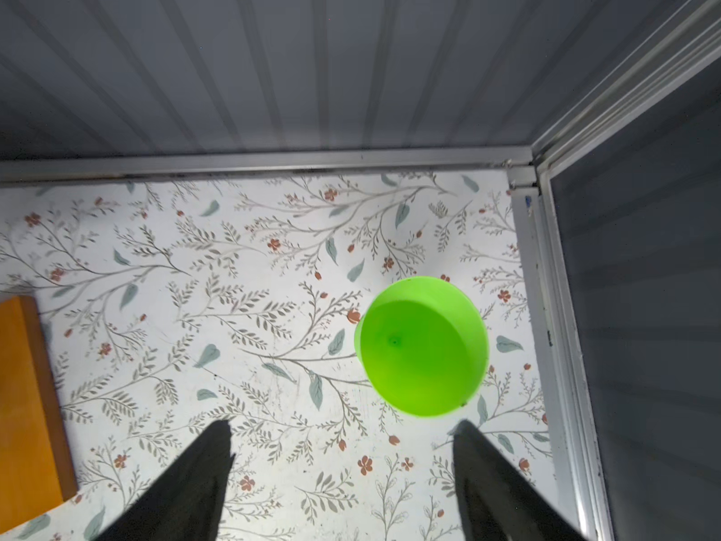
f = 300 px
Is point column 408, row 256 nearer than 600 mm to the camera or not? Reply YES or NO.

YES

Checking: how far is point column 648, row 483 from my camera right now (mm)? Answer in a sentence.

That's 345 mm.

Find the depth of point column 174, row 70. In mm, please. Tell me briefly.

261 mm or so.

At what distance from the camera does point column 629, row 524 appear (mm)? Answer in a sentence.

I'd say 370 mm.

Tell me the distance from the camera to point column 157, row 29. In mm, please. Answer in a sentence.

That's 225 mm.

